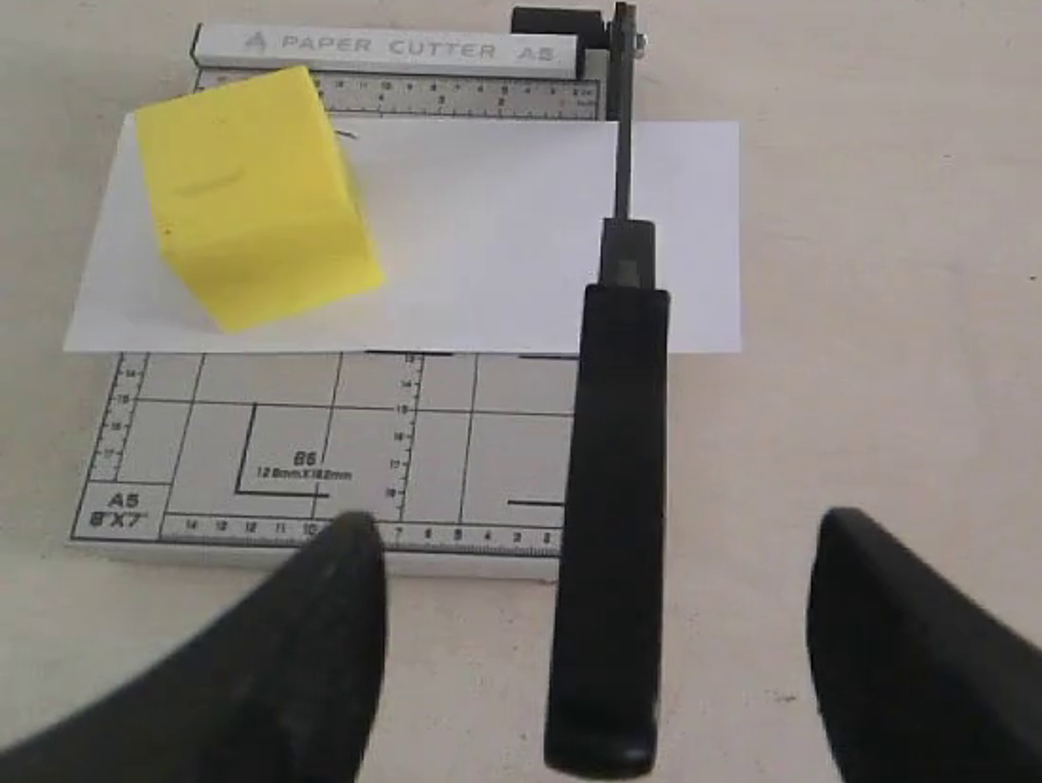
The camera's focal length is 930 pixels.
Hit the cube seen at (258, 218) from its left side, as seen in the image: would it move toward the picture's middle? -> Yes
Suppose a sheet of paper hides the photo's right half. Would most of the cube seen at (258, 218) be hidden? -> No
